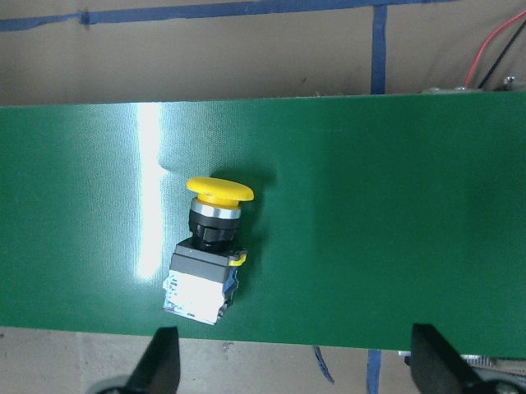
need to line the fingers up with the yellow button located at 216,192, which way, left or right? From the hand's current position, the yellow button located at 216,192 is to the left.
Seen from my wrist camera, is the yellow button located at 216,192 above or below my line, and how far (meters)? In the end effector frame, the vertical misalignment between the approach axis and the yellow button located at 216,192 is 0.054 m up.
